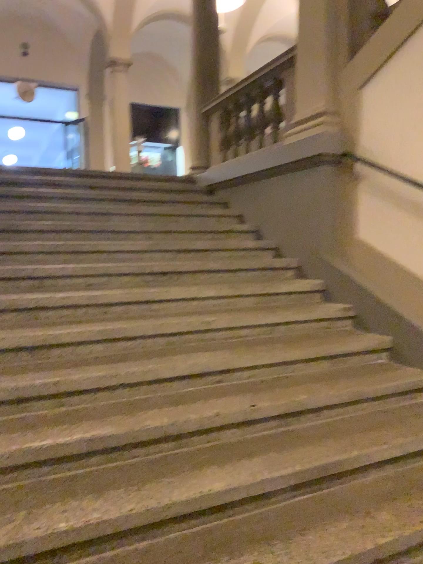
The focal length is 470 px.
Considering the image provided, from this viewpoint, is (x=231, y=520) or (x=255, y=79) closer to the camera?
(x=231, y=520)

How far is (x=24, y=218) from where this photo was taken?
3.79 meters

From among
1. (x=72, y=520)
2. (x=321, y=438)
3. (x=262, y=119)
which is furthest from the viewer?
(x=262, y=119)

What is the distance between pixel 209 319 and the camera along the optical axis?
295 cm

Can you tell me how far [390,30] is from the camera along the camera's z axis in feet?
9.96

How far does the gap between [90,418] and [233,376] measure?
806mm

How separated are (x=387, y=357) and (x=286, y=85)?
2.54 meters

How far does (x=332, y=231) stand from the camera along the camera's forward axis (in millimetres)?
3580

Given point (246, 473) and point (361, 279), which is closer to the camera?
point (246, 473)

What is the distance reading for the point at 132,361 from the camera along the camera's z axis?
96.7 inches

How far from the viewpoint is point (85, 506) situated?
1.63m

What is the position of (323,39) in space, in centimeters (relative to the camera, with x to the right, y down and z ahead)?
(87, -180, 359)

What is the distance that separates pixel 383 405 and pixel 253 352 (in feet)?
2.46

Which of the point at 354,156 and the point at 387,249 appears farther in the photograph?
the point at 354,156

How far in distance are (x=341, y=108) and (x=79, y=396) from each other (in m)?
2.72

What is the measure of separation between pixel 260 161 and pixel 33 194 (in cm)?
210

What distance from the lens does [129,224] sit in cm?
401

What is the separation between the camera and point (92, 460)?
1909 mm

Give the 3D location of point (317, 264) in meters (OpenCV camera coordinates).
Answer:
(0.82, -0.09, 3.59)

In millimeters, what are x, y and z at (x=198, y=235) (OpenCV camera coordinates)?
(-106, -346, 4055)

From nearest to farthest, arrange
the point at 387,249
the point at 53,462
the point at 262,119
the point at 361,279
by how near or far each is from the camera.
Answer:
the point at 53,462 → the point at 387,249 → the point at 361,279 → the point at 262,119

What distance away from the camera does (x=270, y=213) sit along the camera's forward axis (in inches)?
161

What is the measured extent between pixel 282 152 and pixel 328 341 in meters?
1.66
